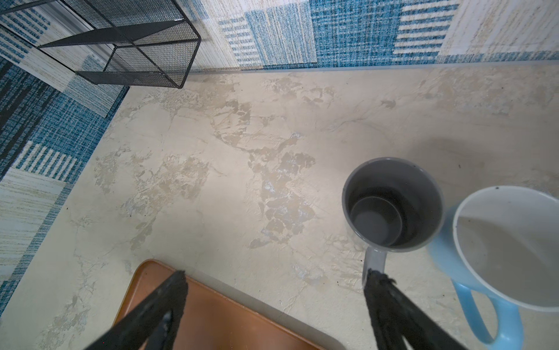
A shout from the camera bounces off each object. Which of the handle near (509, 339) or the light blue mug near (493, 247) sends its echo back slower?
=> the light blue mug
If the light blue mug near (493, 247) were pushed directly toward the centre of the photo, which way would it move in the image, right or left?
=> left
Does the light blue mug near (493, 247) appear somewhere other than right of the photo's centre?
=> no
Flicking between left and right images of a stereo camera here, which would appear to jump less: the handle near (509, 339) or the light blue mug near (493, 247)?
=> the light blue mug
